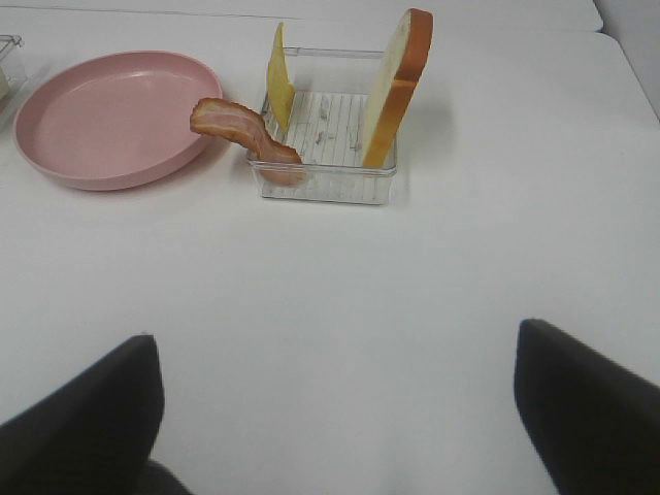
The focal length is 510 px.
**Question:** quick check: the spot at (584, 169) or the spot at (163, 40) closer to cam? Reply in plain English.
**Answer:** Weighing the spot at (584, 169) against the spot at (163, 40) for camera distance, the nearer is the spot at (584, 169).

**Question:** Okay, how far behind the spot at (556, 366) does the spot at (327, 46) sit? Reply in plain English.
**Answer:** The depth offset of the spot at (327, 46) relative to the spot at (556, 366) is 53.9 cm.

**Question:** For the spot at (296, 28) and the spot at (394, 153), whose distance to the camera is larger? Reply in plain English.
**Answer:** Looking at the spot at (296, 28) and the spot at (394, 153), the one further back is the spot at (296, 28).

